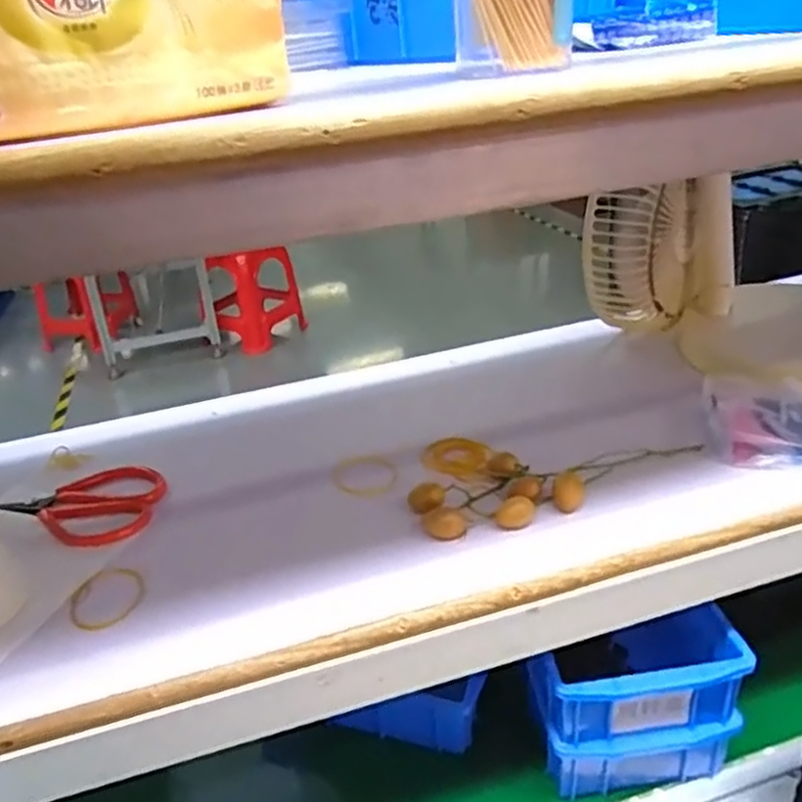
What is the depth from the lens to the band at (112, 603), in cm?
41.1
